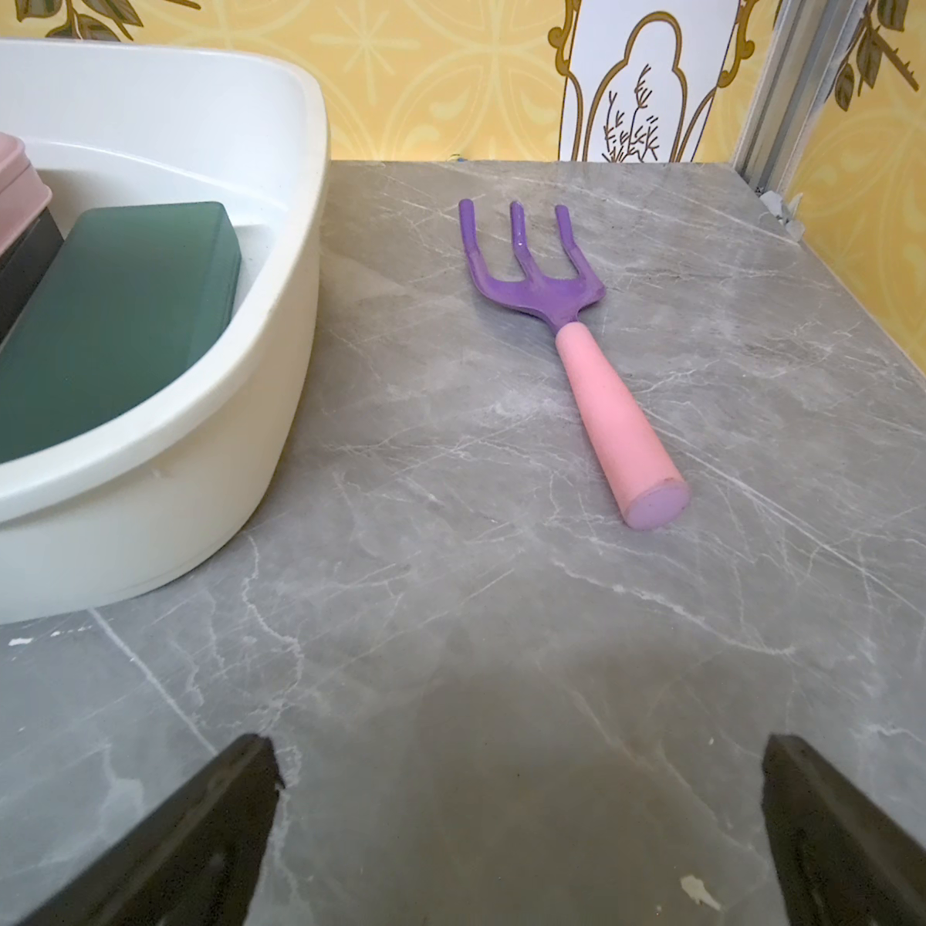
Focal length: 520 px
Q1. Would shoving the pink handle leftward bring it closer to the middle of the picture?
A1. yes

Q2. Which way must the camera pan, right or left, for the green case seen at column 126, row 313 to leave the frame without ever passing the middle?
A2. right

